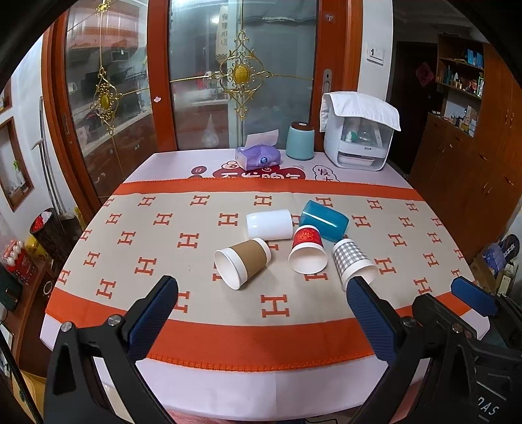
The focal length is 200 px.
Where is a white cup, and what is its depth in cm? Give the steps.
Location: (270, 224)
Endpoints: (247, 227), (292, 223)
Size in pixels = √((292 − 247)² + (227 − 223)²) = 45 px
True size ≈ 9.2 cm
Distance = focal length × true size / size in pixels = 200 × 9.2 / 45 = 40.9 cm
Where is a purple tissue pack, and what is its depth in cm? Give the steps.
Location: (258, 156)
Endpoints: (236, 160), (280, 153)
Size in pixels = √((280 − 236)² + (160 − 153)²) = 45 px
True size ≈ 15.7 cm
Distance = focal length × true size / size in pixels = 200 × 15.7 / 45 = 69.8 cm
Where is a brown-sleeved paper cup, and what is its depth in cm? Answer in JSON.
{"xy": [238, 262], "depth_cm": 31.3}
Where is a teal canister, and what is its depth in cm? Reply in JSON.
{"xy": [299, 142], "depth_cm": 69.9}
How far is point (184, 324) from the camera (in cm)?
28.5
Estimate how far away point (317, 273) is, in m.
0.372
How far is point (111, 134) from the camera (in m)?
0.765
